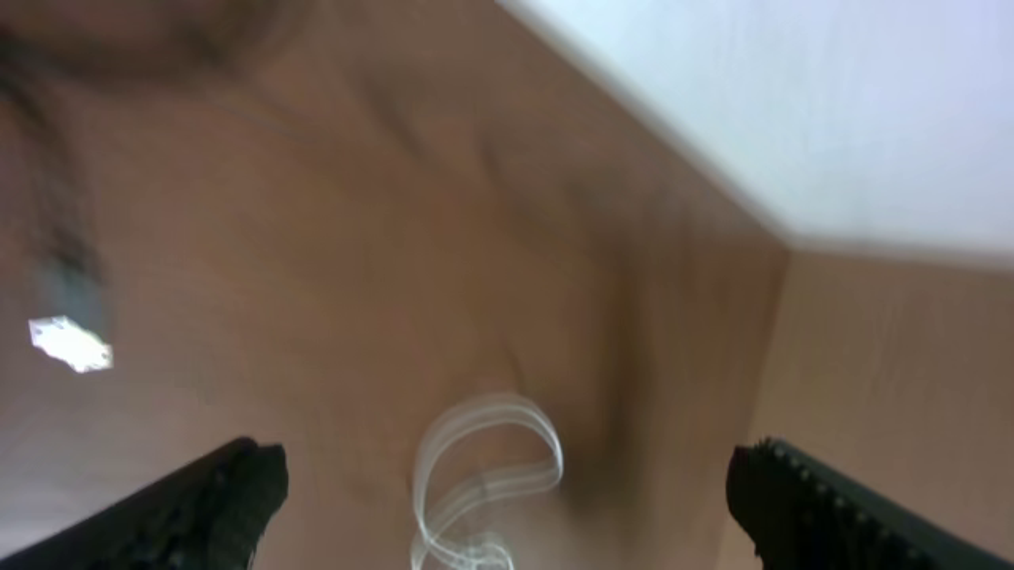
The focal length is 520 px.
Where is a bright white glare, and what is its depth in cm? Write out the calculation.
Position in the image: (72, 345)
Endpoints: (60, 360), (80, 328)
Size in the image = √((80 − 60)² + (360 − 328)²) = 38 px
True size ≈ 1.5 cm
Depth = focal length × true size ÷ size in the image = 520 × 1.5 ÷ 38 = 20.5 cm
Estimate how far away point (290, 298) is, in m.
0.28
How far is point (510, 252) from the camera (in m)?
0.40
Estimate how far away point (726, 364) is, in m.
0.81
